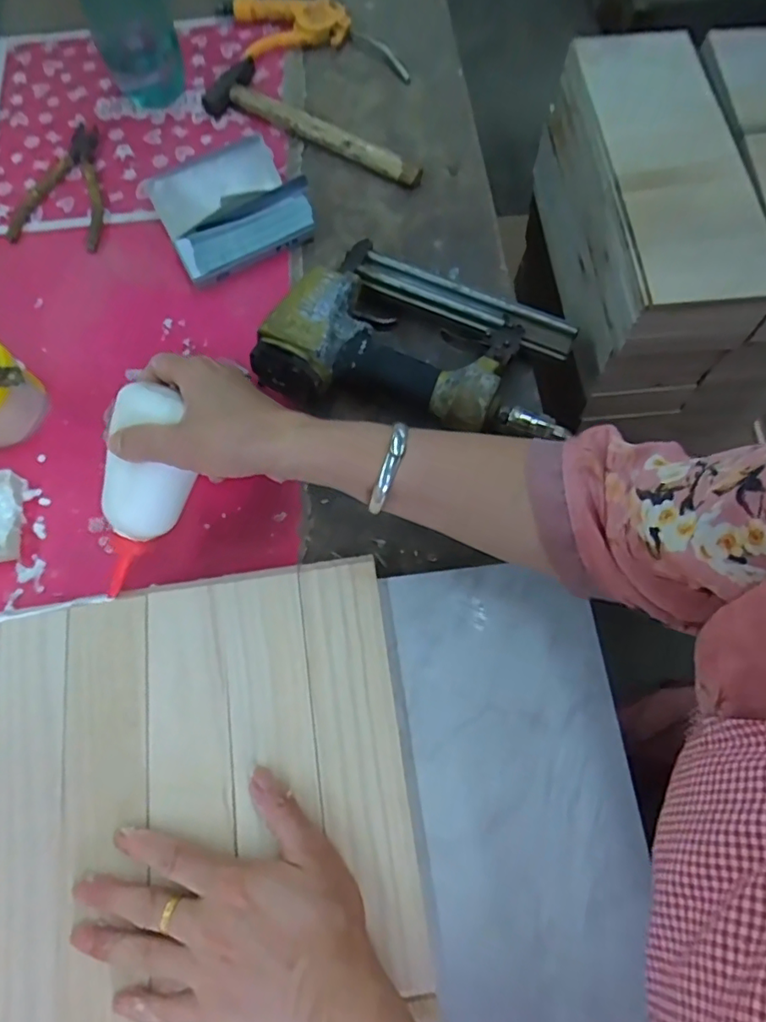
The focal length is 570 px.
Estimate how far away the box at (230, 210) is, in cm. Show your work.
Edge pixels: (170, 236), (304, 177)
Physical size parallel to the image plane ≈ 14.2 cm
Apparent size = √((304 - 170)² + (236 - 177)²) = 146 px
Depth = focal length × physical size / apparent size = 570 × 14.2 / 146 = 55.4 cm
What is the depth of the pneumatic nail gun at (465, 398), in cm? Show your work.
Edge pixels: (258, 381), (569, 432)
Physical size parallel to the image plane ≈ 26.2 cm
Apparent size = √((569 - 258)² + (432 - 381)²) = 315 px
Depth = focal length × physical size / apparent size = 570 × 26.2 / 315 = 47.4 cm
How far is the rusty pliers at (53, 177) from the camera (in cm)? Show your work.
Edge pixels: (94, 126), (94, 252)
Physical size parallel to the image plane ≈ 12.8 cm
Apparent size = 252 - 126 = 126 px
Depth = focal length × physical size / apparent size = 570 × 12.8 / 126 = 57.9 cm
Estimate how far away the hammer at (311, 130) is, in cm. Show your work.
Edge pixels: (206, 90), (421, 169)
Physical size parallel to the image plane ≈ 23.5 cm
Apparent size = √((421 - 206)² + (169 - 90)²) = 229 px
Depth = focal length × physical size / apparent size = 570 × 23.5 / 229 = 58.5 cm
